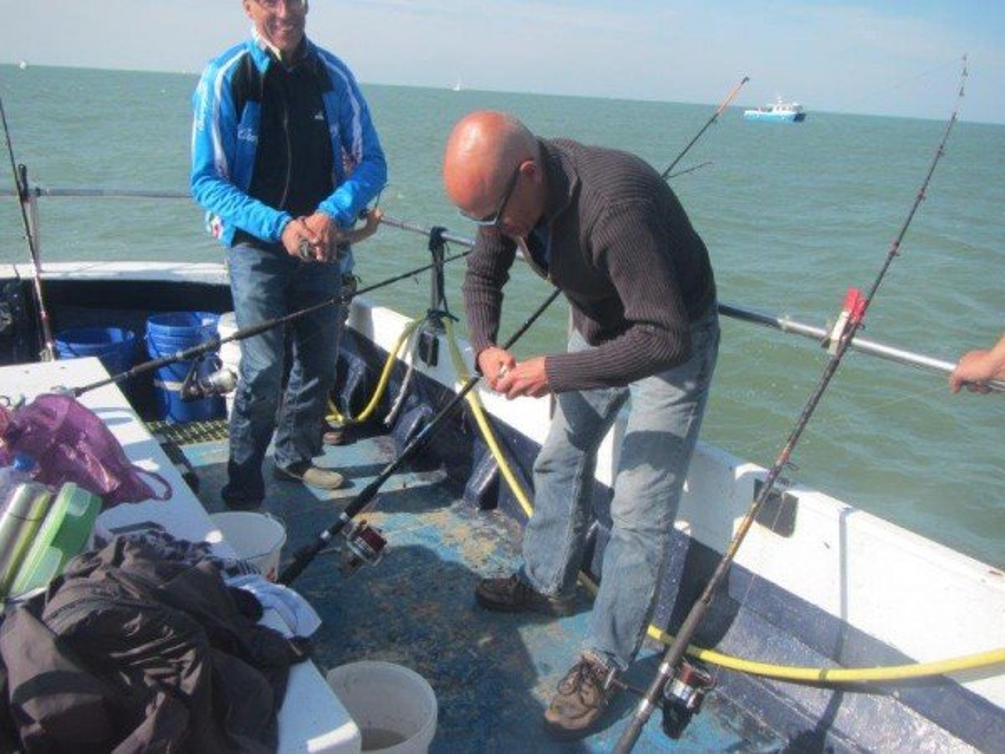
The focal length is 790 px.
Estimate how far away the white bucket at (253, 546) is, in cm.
311.7
